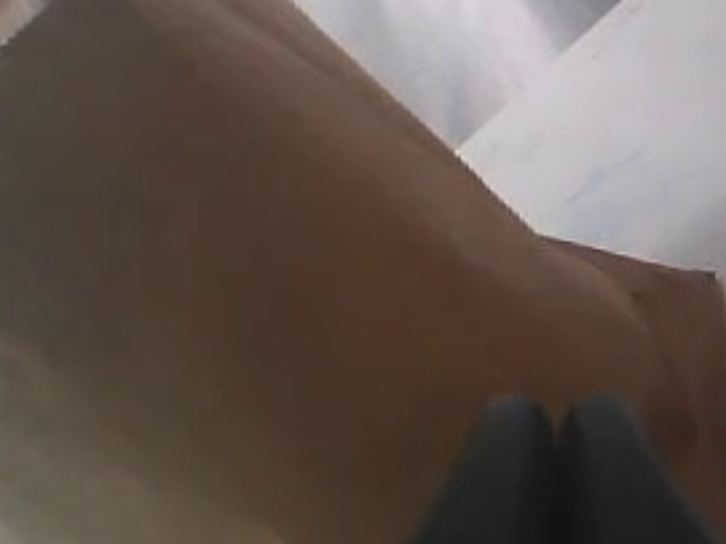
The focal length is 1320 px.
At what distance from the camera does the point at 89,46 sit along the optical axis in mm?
322

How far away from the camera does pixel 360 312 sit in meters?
0.334

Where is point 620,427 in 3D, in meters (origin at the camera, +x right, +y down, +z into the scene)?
(0.021, 0.013, 0.107)

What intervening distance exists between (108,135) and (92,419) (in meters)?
0.065

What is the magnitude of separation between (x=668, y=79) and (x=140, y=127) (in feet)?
1.391

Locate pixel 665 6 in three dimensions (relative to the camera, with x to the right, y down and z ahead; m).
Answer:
(0.176, -0.154, 0.747)

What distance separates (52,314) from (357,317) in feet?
0.236

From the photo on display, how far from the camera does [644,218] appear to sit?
60.7 centimetres

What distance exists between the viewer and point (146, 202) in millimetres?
316

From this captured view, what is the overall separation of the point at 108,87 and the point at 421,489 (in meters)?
0.123

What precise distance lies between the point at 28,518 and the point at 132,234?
0.218 ft

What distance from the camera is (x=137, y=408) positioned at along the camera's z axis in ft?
1.016

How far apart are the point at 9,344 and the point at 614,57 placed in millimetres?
531

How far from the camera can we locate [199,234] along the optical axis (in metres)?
0.320

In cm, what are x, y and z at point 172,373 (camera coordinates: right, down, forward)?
(-4.3, 2.3, 31.2)

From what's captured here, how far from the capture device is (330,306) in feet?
1.083

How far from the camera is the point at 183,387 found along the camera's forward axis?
313 mm

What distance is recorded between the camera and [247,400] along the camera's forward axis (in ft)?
1.040
